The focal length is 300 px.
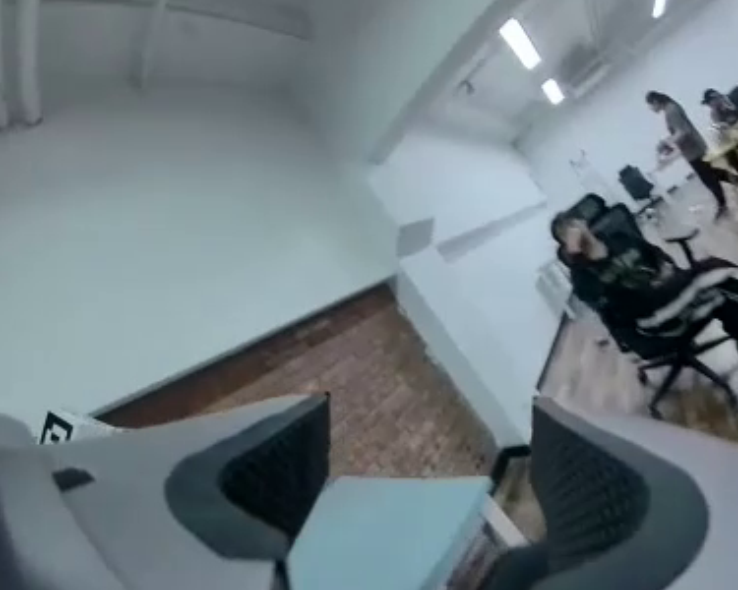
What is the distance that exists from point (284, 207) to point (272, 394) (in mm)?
1000

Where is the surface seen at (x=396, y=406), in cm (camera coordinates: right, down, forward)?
(13.9, 61.4, 161.3)

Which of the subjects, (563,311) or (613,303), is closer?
(613,303)

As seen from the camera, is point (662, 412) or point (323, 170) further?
point (323, 170)

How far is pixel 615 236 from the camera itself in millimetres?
1235

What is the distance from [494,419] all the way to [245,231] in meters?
1.858

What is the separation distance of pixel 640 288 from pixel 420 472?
145.3 cm

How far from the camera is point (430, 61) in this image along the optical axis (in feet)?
4.425

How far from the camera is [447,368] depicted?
6.156 feet

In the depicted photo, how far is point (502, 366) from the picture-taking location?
187.8 cm

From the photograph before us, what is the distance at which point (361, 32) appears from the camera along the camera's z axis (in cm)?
153.3

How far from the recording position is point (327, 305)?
1549 millimetres

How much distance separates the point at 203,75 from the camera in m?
1.682

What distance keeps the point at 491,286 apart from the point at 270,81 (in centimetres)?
267.6

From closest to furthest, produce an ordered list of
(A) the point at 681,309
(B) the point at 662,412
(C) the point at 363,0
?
(A) the point at 681,309 → (B) the point at 662,412 → (C) the point at 363,0

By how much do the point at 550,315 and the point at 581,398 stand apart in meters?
1.612

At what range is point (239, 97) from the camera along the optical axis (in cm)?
185.8

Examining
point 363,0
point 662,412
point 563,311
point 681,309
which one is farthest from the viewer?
point 563,311

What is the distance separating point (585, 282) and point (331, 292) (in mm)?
1298

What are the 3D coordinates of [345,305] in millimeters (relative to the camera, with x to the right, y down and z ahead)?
(-136, 63, 1734)

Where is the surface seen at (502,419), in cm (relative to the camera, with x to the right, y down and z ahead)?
(82.8, 82.8, 174.6)

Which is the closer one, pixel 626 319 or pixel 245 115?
pixel 626 319

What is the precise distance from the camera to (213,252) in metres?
1.336
